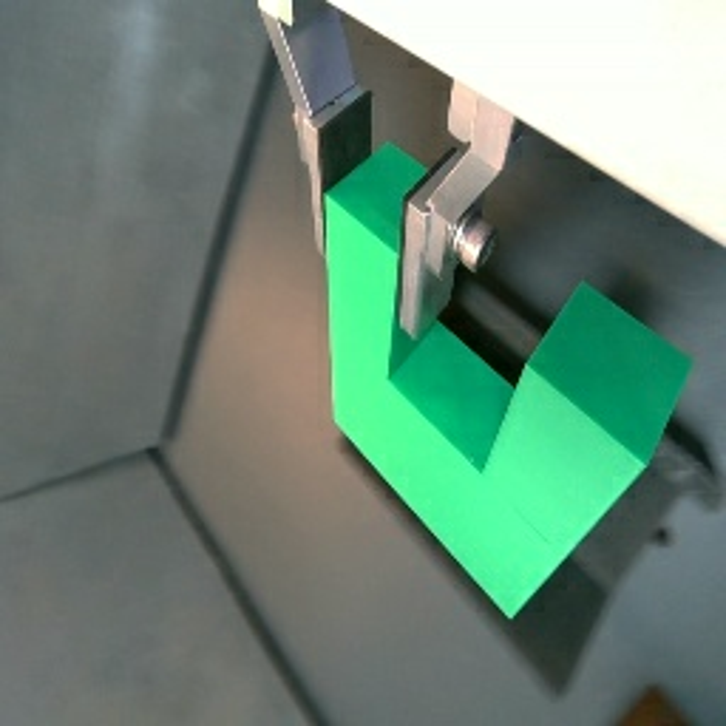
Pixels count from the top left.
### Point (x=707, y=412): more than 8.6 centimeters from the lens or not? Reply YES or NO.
YES.

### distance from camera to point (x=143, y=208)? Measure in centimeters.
Measured from the camera, point (x=143, y=208) is 28.5 centimeters away.

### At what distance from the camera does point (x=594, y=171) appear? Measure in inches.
The z-distance from the camera to point (x=594, y=171) is 7.1 inches.

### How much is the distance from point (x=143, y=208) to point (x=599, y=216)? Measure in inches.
Between point (x=143, y=208) and point (x=599, y=216), the distance is 10.3 inches.

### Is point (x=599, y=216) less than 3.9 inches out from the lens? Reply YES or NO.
NO.

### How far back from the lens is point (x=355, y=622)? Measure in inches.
Along the camera's viewing axis, point (x=355, y=622) is 10.3 inches out.

